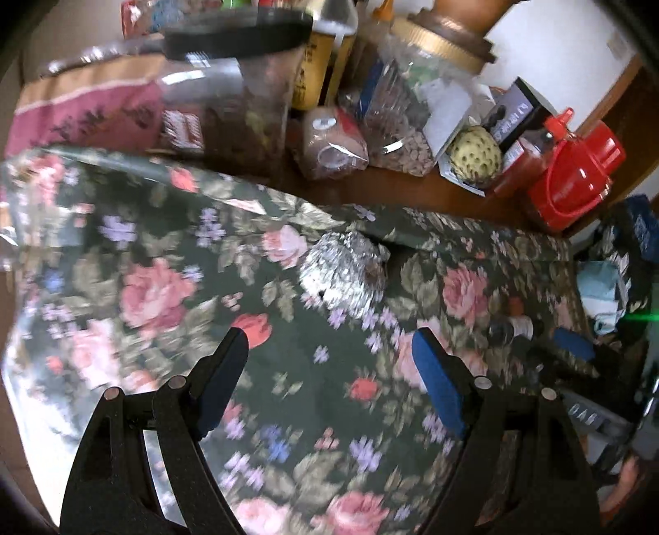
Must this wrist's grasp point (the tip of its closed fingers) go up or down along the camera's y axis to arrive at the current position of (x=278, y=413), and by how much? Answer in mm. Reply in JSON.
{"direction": "down", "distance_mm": 58}

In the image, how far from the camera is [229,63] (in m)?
0.081

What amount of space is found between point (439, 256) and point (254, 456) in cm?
21.2

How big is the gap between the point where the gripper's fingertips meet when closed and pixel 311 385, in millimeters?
47

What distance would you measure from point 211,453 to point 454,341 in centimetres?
19.8

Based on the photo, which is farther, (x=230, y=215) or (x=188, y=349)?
(x=230, y=215)

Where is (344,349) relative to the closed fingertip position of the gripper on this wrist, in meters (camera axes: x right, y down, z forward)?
(0.010, 0.021, 0.032)

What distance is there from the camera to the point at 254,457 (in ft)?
0.398

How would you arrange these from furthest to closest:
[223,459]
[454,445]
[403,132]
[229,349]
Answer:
[403,132], [454,445], [223,459], [229,349]

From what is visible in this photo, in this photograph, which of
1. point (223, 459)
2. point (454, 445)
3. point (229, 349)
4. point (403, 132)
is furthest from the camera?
point (403, 132)

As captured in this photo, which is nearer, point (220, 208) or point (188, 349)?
point (188, 349)

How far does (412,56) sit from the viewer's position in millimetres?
132

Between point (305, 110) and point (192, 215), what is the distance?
150 mm

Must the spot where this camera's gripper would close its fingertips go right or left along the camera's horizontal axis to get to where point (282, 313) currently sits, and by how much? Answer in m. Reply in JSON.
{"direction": "left", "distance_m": 0.031}

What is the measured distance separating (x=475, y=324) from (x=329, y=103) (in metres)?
0.249

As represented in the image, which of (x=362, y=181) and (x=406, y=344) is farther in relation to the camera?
(x=362, y=181)

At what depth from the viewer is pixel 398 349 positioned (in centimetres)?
17.0

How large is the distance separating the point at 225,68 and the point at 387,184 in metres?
0.181

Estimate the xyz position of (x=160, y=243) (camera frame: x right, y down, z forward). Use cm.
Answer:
(-11.5, -1.5, 14.3)

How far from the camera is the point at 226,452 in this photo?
0.119 m

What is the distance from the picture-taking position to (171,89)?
8.5 cm

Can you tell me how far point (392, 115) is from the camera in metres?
0.192

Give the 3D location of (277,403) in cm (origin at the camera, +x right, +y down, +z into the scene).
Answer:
(-3.3, 8.7, 14.0)

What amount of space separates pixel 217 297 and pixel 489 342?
0.226 metres

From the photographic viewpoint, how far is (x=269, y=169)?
17.1 centimetres

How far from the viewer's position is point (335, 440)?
0.137 metres

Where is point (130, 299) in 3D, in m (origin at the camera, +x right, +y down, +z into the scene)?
(-0.140, 0.024, 0.135)
